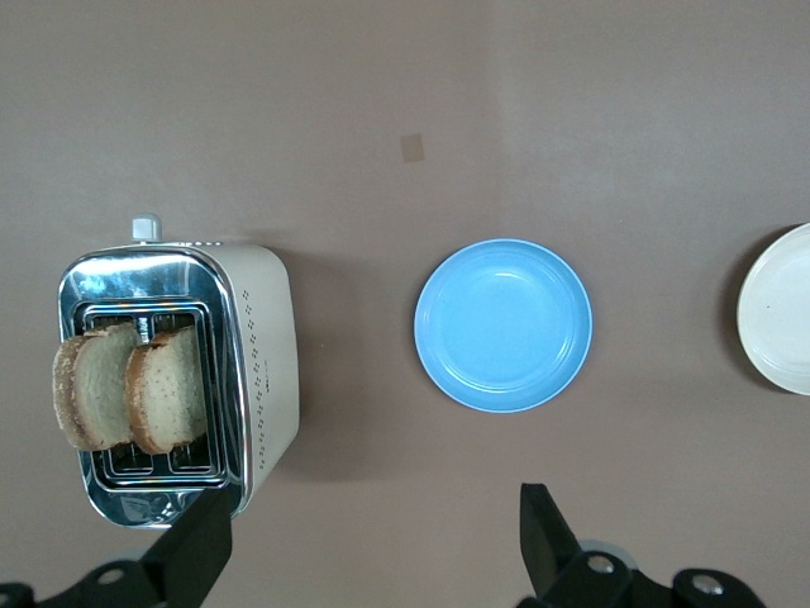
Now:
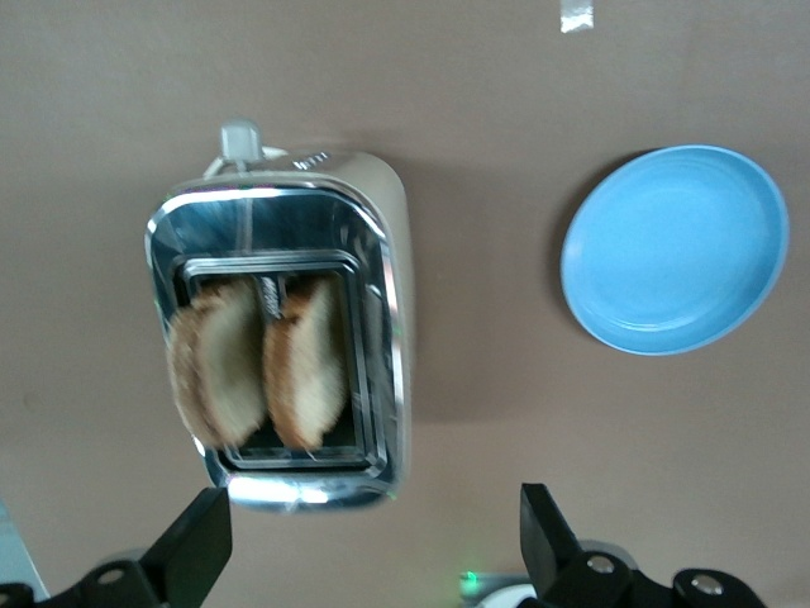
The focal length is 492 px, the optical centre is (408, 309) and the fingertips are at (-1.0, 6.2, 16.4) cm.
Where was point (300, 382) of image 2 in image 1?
[153, 393]
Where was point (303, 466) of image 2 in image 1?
[165, 481]
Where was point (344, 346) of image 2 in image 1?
[200, 375]
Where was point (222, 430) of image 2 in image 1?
[90, 431]
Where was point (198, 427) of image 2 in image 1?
[69, 428]
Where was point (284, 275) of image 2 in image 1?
[155, 316]
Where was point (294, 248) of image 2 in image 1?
[161, 296]
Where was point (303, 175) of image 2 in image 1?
[172, 245]
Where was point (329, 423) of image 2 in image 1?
[185, 438]
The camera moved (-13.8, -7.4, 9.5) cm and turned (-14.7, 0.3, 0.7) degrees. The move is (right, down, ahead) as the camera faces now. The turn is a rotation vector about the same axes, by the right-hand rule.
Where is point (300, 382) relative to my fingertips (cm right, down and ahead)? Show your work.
Match in image 1: (153, 393)
Lens distortion: small
Without the rotation = (153, 393) rotated by (14.7, -0.3, -0.7) degrees = (153, 269)
Shift in x = 153 − 300 = -147 px
Pixels from centre = 153 − 408 = -255 px
Depth = (focal length × move right − pixels from centre × move ahead) / shift = (492 × (-13.8) − (-255) × 9.5) / (-147) = (-6789.6 − (-2422.5)) / (-147) = -4367.1 / (-147) = 29.7 cm
Right of the camera = (x − centre x) × depth / focal length = (300 − 408) × 29.7 / 492 = -6.5 cm
Down from the camera = (y − centre y) × depth / focal length = (382 − 309) × 29.7 / 492 = 4.4 cm
From the fingertips = (right, down, depth) − fingertips = (-6.5, 4.4, 29.7) − (-1.0, 6.2, 16.4) = (-5.5, -1.8, 13.3) cm
Between the fingers? no
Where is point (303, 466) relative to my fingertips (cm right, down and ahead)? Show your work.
Match in image 1: (165, 481)
Lens distortion: small
Without the rotation = (165, 481) rotated by (14.7, -0.3, -0.7) degrees = (176, 351)
Shift in x = 176 − 303 = -127 px
Pixels from centre = 176 − 408 = -232 px
Depth = (focal length × move right − pixels from centre × move ahead) / shift = (492 × (-13.8) − (-232) × 9.5) / (-127) = (-6789.6 − (-2204)) / (-127) = -4585.6 / (-127) = 36.1 cm
Right of the camera = (x − centre x) × depth / focal length = (303 − 408) × 36.1 / 492 = -7.7 cm
Down from the camera = (y − centre y) × depth / focal length = (466 − 309) × 36.1 / 492 = 11.5 cm
From the fingertips = (right, down, depth) − fingertips = (-7.7, 11.5, 36.1) − (-1.0, 6.2, 16.4) = (-6.7, 5.3, 19.7) cm
Between the fingers? no
